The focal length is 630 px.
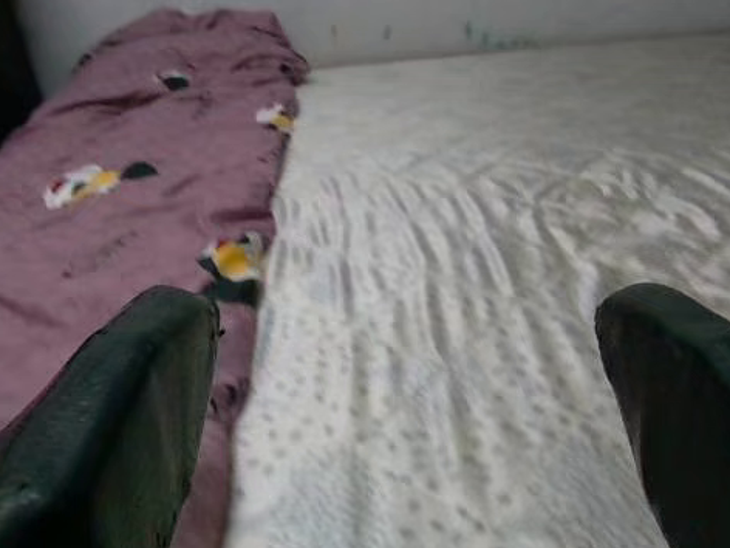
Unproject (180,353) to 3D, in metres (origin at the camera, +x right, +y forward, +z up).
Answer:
(-0.024, 0.083, -0.011)

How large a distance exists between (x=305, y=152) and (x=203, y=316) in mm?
818

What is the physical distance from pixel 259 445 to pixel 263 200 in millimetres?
364

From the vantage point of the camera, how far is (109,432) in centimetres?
6.3

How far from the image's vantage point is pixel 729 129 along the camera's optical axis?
826 millimetres

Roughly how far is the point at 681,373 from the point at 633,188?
0.666 meters

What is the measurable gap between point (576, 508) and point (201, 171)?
62.2cm

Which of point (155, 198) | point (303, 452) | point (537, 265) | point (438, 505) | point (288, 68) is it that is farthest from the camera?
point (288, 68)

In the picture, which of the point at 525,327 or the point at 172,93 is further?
the point at 172,93

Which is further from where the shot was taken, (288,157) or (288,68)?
(288,68)

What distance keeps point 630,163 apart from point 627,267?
25.5 centimetres

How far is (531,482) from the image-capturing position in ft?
1.150

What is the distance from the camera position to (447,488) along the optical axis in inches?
13.86

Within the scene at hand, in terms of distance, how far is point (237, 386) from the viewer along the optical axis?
426 millimetres

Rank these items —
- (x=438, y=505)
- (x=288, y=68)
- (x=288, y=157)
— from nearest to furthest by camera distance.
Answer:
(x=438, y=505)
(x=288, y=157)
(x=288, y=68)

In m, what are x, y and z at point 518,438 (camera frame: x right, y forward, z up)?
(0.093, 0.379, -0.099)

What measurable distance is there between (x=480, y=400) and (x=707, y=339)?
347 mm

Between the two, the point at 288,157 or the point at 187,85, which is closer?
the point at 288,157

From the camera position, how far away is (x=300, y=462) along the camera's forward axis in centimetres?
38.0

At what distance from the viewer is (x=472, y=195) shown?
70.7 centimetres

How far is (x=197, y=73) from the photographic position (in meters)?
1.159

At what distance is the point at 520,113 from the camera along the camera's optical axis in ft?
3.126

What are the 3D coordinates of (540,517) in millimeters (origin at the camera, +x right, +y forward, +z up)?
(92, 330, -128)
